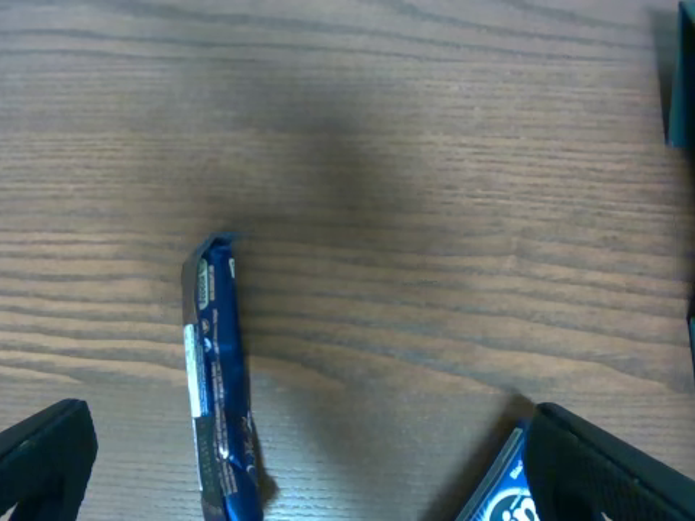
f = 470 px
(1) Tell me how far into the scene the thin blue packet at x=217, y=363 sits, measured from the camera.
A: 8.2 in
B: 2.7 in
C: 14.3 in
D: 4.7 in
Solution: A
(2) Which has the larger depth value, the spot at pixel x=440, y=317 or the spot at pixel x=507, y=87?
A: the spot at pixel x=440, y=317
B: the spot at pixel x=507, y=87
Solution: B
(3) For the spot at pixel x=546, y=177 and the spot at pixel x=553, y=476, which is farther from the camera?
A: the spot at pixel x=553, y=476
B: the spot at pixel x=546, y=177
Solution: B
